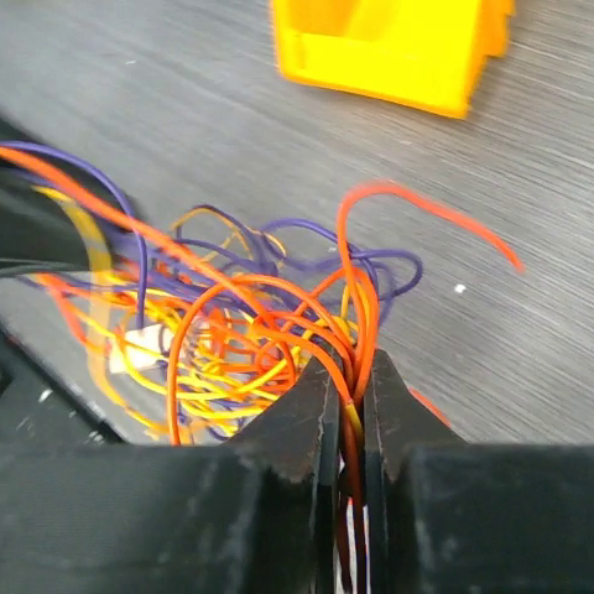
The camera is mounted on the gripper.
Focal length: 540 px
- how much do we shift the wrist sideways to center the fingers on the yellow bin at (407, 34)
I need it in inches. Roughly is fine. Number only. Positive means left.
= -1
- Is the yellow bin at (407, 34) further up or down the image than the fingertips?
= up
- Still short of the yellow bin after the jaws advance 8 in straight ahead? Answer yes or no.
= yes
